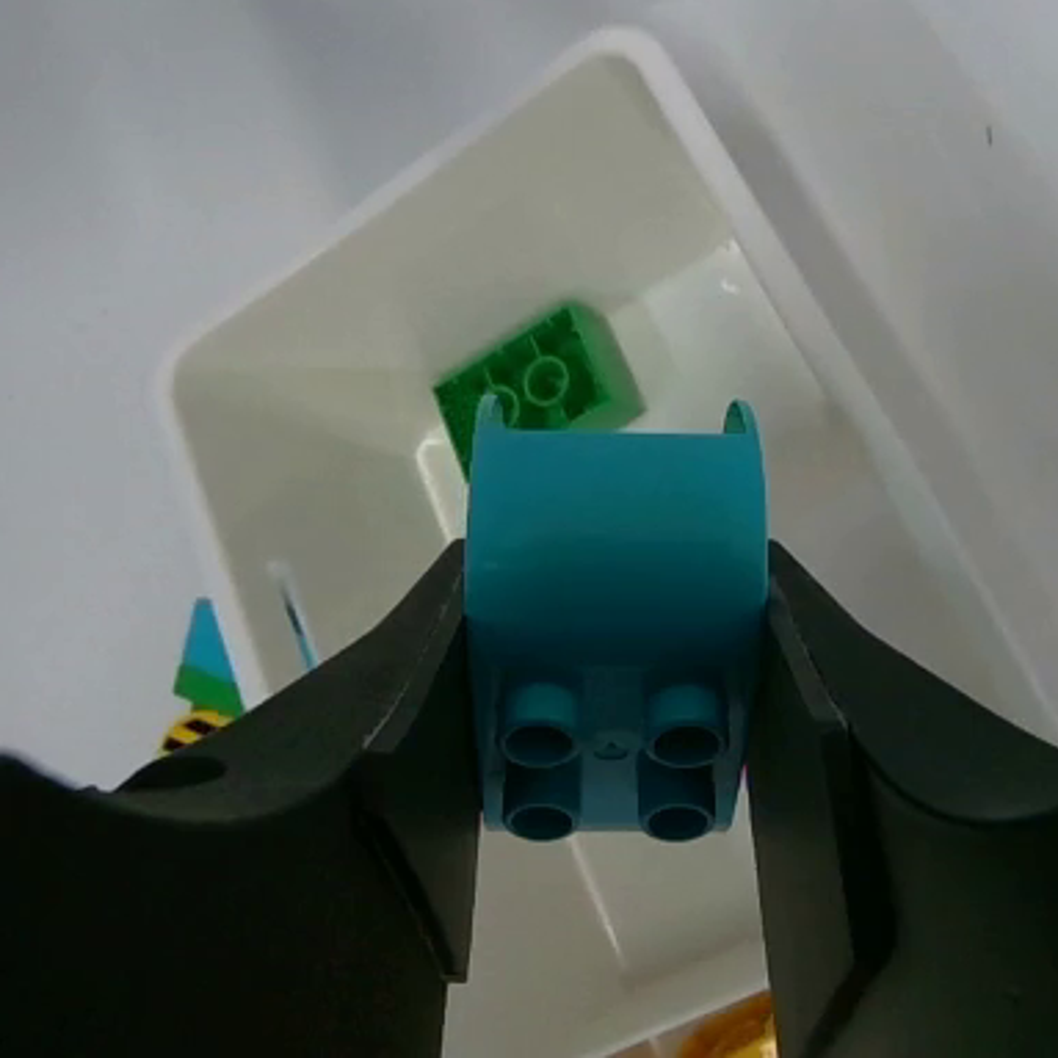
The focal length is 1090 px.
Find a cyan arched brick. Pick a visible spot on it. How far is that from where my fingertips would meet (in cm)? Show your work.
Where the fingertips would meet: at (615, 566), depth ~ 14.9 cm
Cyan arched brick: at (617, 540), depth ~ 11.4 cm
Forward = object depth - fingertip depth = 11.4 - 14.9 = -3.5 cm
Right of the fingertips ~ 0.1 cm
Down from the fingertips ~ -0.8 cm
Distance = sqrt(forward**2 + right**2 + down**2) = sqrt((-3.5)**2 + 0.1**2 + (-0.8)**2) = 3.6 cm
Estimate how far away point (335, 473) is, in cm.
28.9
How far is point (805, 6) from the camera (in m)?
0.307
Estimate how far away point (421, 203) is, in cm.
23.8
